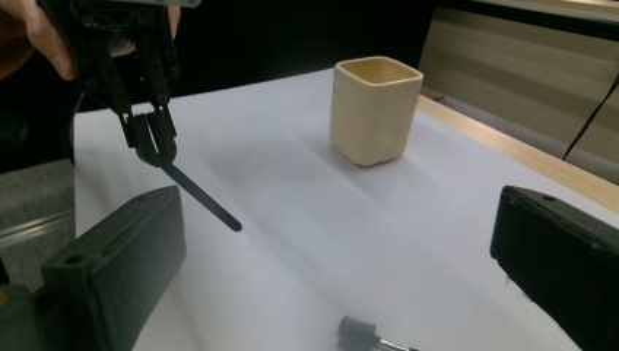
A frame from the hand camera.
Estimate the actual length of the cup. Answer: In the real world, the longest dimension of the cup is about 5.5 inches.
I'm curious how wide the cup is. Answer: The breadth of the cup is about 3.8 inches.
Please tell me the depth of the cup as seen from the camera. Answer: As far as I can tell, the cup is 14.4 inches from the camera.
